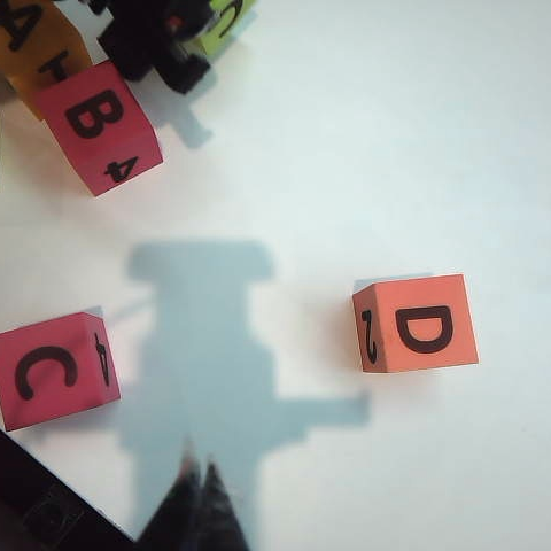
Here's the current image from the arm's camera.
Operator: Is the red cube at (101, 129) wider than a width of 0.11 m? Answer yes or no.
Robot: no
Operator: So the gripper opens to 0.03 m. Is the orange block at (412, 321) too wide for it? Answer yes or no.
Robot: yes
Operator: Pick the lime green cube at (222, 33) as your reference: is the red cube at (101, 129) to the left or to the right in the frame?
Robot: left
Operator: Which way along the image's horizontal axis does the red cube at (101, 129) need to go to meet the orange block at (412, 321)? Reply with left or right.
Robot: right
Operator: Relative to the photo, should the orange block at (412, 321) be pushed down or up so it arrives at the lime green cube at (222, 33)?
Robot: up
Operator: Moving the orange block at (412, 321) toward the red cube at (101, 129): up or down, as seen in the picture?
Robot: up
